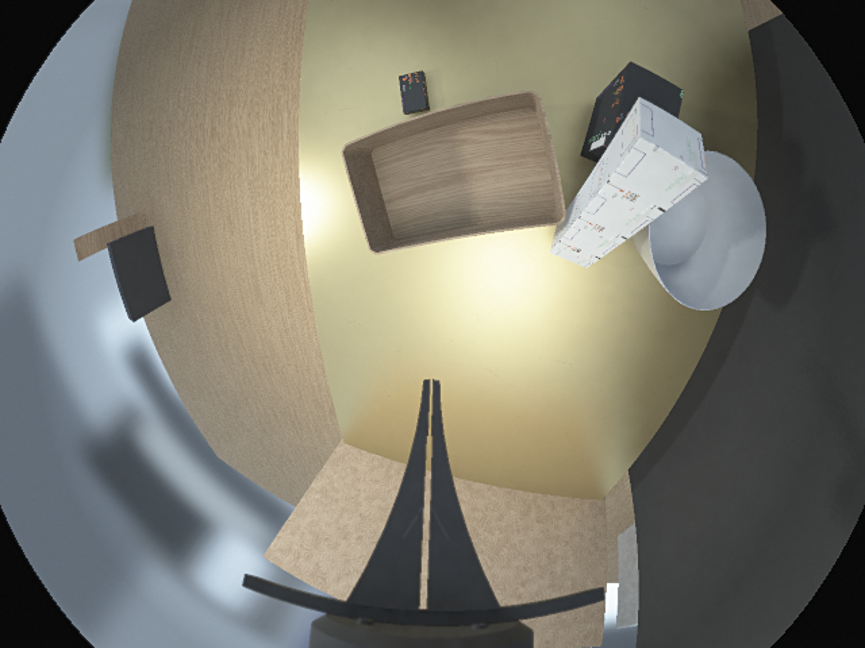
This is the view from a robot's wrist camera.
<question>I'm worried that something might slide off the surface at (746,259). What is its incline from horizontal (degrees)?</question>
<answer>85</answer>
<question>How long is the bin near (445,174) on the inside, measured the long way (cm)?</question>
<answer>21.1</answer>
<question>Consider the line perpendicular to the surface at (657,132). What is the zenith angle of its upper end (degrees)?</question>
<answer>35</answer>
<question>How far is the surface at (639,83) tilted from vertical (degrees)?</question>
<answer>90</answer>
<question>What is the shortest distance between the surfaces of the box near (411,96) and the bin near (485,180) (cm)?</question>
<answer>2.3</answer>
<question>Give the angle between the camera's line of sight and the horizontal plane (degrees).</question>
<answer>57</answer>
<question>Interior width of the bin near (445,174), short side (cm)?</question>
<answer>13.0</answer>
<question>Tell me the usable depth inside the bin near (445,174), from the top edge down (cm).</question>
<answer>6.6</answer>
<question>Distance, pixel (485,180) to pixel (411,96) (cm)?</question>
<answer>14.0</answer>
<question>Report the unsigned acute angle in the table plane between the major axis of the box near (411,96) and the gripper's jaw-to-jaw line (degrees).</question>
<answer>81</answer>
